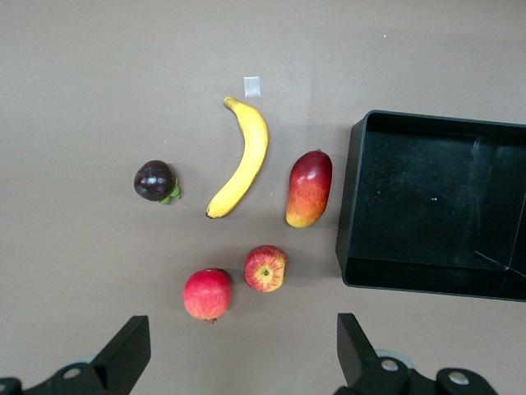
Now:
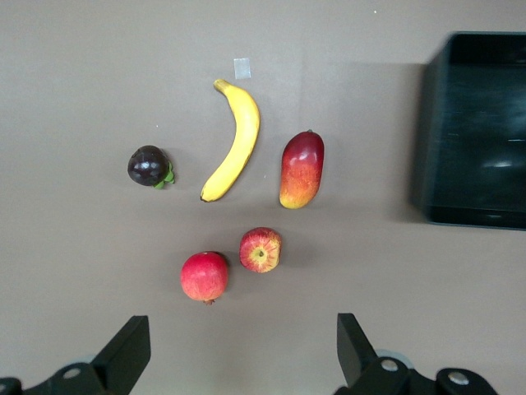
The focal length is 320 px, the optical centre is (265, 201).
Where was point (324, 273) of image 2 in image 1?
[328, 293]
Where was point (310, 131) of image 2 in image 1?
[318, 150]
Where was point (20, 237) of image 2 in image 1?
[21, 249]
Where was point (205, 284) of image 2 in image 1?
[208, 302]
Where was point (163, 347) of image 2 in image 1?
[162, 366]
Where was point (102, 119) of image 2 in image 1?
[110, 133]
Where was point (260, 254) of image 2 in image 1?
[266, 273]
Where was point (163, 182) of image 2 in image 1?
[169, 197]
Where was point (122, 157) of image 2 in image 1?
[128, 171]
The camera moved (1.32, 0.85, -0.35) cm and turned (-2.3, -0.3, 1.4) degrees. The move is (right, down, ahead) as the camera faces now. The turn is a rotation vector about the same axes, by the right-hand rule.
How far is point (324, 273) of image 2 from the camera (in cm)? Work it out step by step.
Match in image 1: (328, 293)
Lens distortion: small
Corrected for the turn = (328, 293) rotated by (2.3, 0.3, -1.4) degrees = (331, 278)
Parallax in x = 331 − 324 = 7 px, too small to triangulate
Depth ≈ 55.8 cm
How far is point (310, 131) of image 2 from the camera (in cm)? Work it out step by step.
Match in image 1: (318, 150)
Lens distortion: small
Corrected for the turn = (318, 150) rotated by (2.3, 0.3, -1.4) degrees = (319, 135)
Parallax in x = 319 − 310 = 9 px, too small to triangulate
Depth ≈ 47.3 cm
